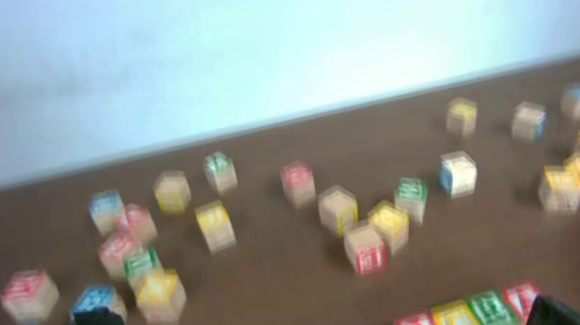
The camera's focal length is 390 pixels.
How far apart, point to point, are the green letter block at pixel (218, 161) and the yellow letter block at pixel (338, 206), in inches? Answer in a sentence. The actual distance between the green letter block at pixel (218, 161) and the yellow letter block at pixel (338, 206) is close to 7.3 inches.
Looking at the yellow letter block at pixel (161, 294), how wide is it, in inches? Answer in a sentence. The true width of the yellow letter block at pixel (161, 294) is 1.7 inches.
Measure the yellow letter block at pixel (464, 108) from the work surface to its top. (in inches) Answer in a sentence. In this pose, the height of the yellow letter block at pixel (464, 108) is 1.2 inches.
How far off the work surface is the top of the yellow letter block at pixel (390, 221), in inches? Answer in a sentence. The top of the yellow letter block at pixel (390, 221) is 1.2 inches above the work surface.
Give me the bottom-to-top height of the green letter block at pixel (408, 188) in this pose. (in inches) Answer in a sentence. In this pose, the height of the green letter block at pixel (408, 188) is 1.3 inches.
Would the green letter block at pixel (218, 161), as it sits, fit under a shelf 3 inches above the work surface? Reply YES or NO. YES.
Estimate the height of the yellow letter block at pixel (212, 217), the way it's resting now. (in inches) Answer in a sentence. The yellow letter block at pixel (212, 217) rises 1.3 inches from the work surface.
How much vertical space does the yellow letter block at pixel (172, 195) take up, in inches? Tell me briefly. The yellow letter block at pixel (172, 195) stands 1.2 inches high.
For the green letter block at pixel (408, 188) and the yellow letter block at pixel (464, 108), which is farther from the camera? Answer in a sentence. Ranking the green letter block at pixel (408, 188) and the yellow letter block at pixel (464, 108) by depth, the farther comes out as the yellow letter block.
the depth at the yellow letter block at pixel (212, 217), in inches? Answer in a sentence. From where the picture was taken, the yellow letter block at pixel (212, 217) is about 16.6 inches away.
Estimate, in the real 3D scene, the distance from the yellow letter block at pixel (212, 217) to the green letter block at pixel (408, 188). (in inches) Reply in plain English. Straight-line distance, the yellow letter block at pixel (212, 217) to the green letter block at pixel (408, 188): 8.6 inches.
